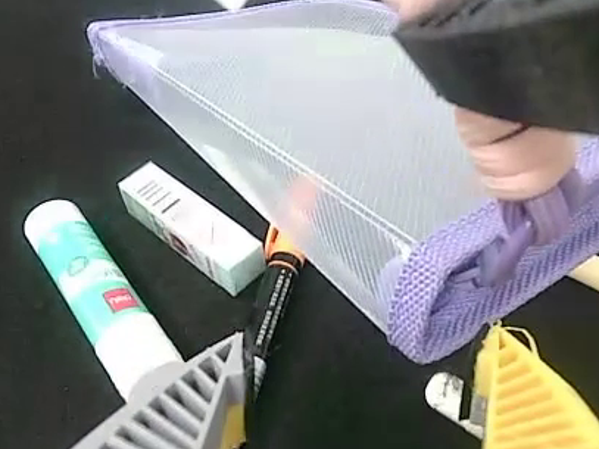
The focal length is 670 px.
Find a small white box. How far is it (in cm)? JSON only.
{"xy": [190, 227], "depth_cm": 22.6}
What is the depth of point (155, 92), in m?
0.279
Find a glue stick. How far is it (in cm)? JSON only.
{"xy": [91, 286], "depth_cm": 20.8}
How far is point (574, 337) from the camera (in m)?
0.219
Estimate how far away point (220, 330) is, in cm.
22.3
